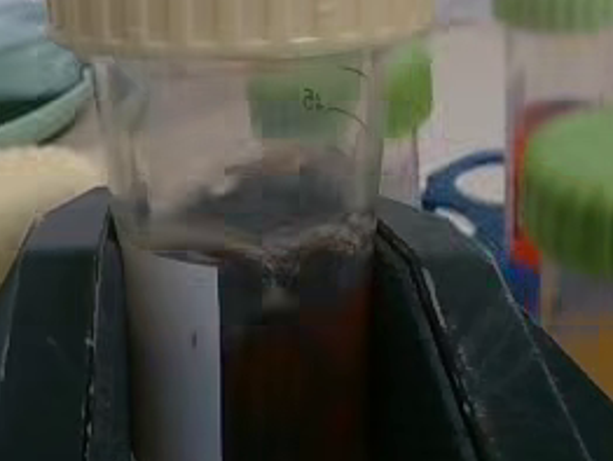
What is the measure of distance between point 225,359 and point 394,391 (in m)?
0.01

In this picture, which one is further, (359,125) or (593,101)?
(593,101)

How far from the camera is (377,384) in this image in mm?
83

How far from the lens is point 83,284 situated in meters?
0.07

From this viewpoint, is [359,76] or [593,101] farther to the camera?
[593,101]

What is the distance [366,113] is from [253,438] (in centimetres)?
2.9

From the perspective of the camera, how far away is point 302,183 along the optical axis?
75 mm

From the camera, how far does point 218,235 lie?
75 mm

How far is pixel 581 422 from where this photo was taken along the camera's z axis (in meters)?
0.07

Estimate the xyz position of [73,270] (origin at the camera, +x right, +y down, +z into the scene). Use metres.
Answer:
(-0.019, 0.003, 0.075)

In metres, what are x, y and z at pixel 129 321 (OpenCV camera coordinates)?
(-0.016, 0.008, 0.082)

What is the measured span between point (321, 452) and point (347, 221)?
0.02 m

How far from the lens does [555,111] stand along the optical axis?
8.75 inches

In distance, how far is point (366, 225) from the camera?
3.19 inches

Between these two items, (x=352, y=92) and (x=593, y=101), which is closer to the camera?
(x=352, y=92)

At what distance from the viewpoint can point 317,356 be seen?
0.08 m

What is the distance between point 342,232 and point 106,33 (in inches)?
0.99

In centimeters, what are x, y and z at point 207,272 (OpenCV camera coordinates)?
(-0.8, 0.3, 7.6)

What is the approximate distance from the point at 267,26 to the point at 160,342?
0.095ft

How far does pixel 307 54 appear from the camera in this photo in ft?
0.23
